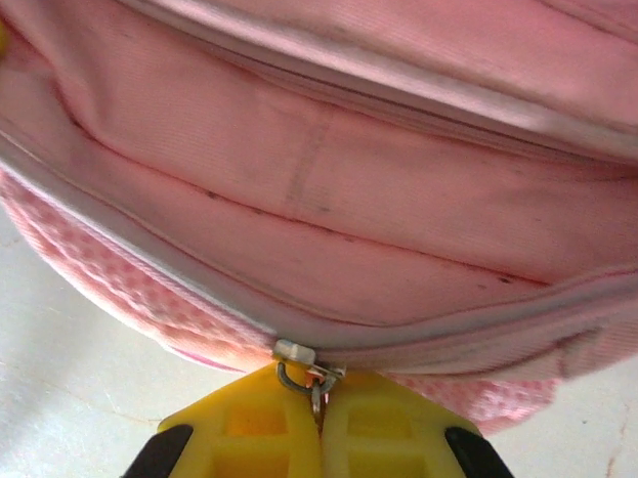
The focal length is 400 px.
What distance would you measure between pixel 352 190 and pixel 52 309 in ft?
0.449

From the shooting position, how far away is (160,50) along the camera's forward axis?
0.119 metres

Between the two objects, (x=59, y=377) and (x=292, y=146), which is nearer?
(x=292, y=146)

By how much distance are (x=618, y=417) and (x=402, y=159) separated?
144 millimetres

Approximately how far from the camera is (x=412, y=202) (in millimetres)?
114

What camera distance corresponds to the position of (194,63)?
0.119 meters

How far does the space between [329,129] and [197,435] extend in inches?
3.41

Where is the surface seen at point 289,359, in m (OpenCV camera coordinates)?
(-0.006, 0.026, 0.086)

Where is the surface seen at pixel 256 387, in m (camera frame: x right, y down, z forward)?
(-0.012, 0.029, 0.077)

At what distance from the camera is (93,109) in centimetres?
11.7

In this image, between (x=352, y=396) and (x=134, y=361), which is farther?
(x=134, y=361)

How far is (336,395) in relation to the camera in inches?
2.98

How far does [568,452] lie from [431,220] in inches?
5.08

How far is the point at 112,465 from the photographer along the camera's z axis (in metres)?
0.171

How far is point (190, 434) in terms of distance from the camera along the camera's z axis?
0.061 m

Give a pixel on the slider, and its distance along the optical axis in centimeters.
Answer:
(293,352), 8.7 centimeters

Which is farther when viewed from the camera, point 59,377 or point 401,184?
point 59,377

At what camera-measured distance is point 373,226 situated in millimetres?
114
